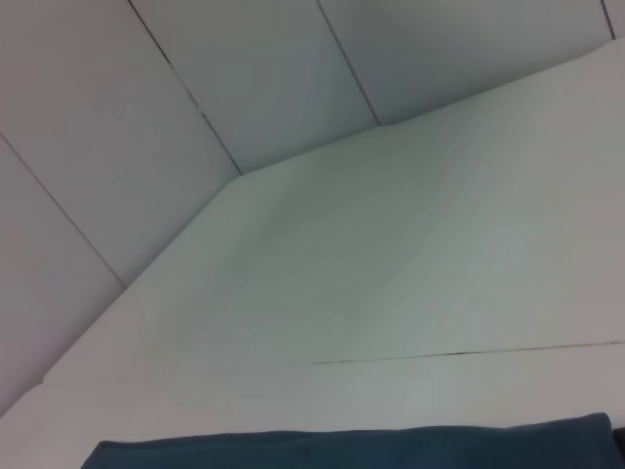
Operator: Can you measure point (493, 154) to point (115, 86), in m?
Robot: 0.714 meters.
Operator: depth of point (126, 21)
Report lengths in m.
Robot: 1.122 meters.
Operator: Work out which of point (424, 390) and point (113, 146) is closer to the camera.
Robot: Point (424, 390).
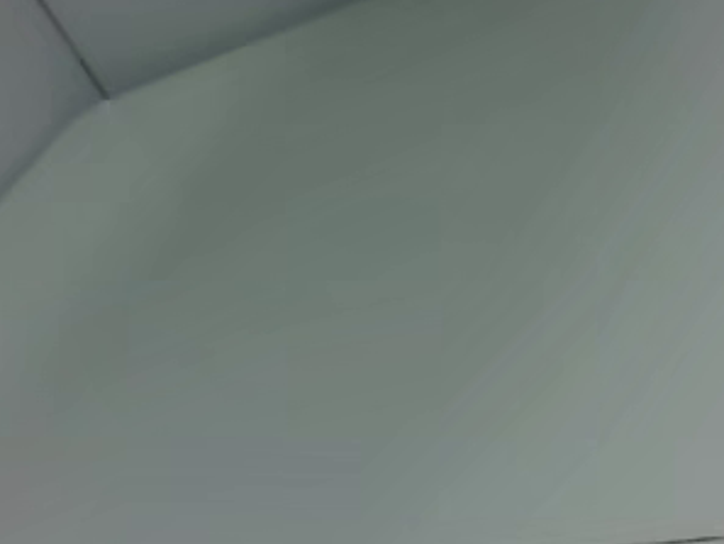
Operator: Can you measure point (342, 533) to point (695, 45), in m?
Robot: 0.325 meters.
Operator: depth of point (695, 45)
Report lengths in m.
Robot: 0.732 meters.
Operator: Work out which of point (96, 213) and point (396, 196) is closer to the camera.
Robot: Point (396, 196).
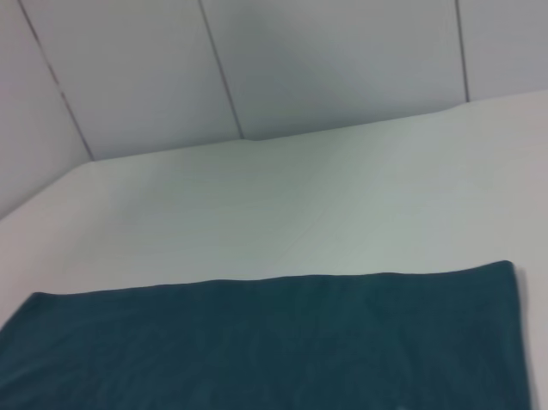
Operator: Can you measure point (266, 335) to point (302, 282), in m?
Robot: 0.074 meters.
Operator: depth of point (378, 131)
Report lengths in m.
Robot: 0.807 meters.
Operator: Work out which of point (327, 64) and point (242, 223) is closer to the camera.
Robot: Point (242, 223).
